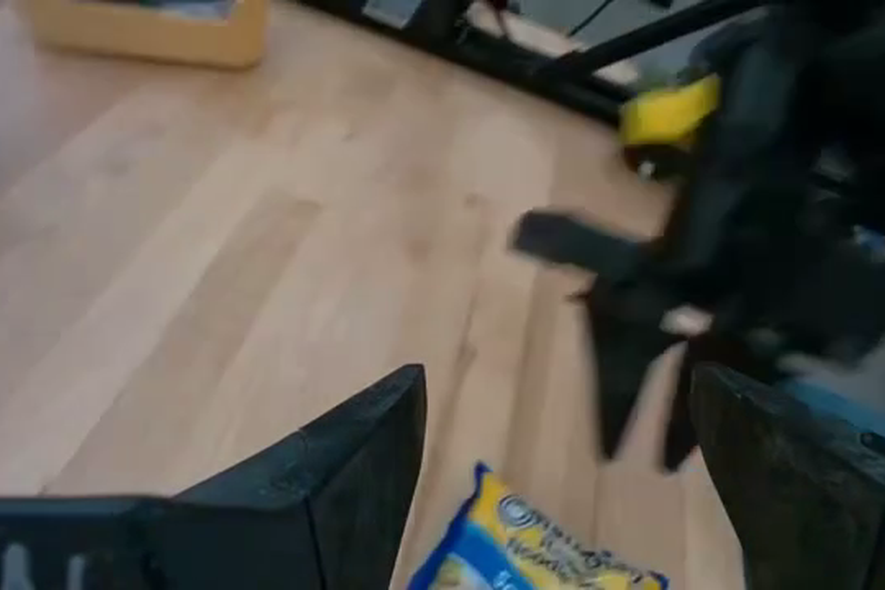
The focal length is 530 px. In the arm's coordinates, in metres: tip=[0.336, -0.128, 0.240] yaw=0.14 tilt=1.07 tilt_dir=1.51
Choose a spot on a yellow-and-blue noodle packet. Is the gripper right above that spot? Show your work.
Yellow-and-blue noodle packet: at (503, 549)
Where the gripper would land: below the picture
Offset right in the picture ≈ 0.058 m
Offset up in the picture ≈ 0.022 m
Picture right, in the arm's axes = (cos(yaw), sin(yaw)) = (cos(0.14), sin(0.14)) = (0.990, 0.140)
Picture up, in the arm's axes = (-sin(yaw), cos(yaw)) = (-0.140, 0.990)
Move = offset right × picture right + offset up × picture up = 0.058 × (0.990, 0.140) + 0.022 × (-0.140, 0.990) = (0.054, 0.030) m
Goal = tip + move = (0.336, -0.128) + (0.054, 0.030) = (0.390, -0.098) m
Distance to move = √(0.054² + 0.030²) = 0.062 m
Lined up (within 0.02 m)? 0.062 ≥ 0.02, so no
